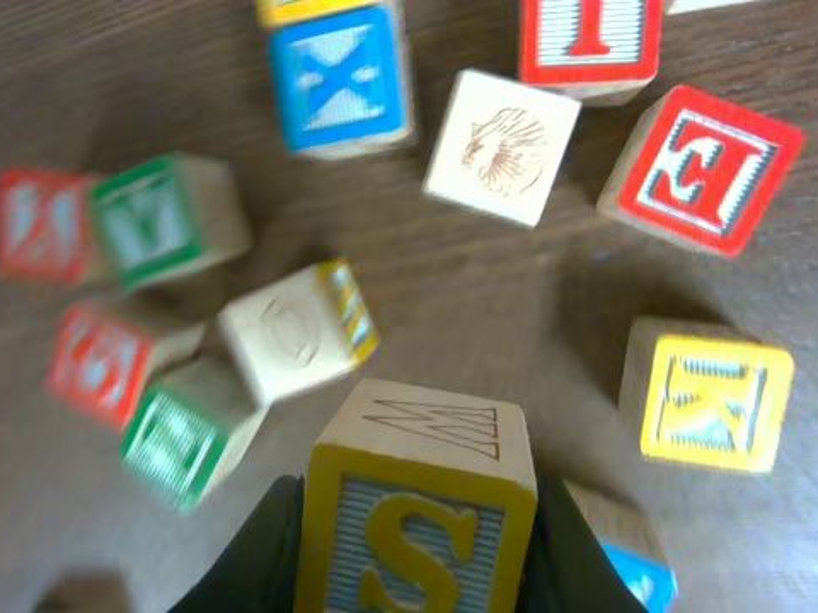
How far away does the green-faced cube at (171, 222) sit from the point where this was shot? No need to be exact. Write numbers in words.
one hundred fifty-five millimetres
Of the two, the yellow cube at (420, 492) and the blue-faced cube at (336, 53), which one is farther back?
the blue-faced cube
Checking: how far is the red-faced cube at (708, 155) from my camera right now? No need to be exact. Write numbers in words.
one hundred twenty-five millimetres
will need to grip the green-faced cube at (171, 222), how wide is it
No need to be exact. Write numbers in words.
forty-two millimetres
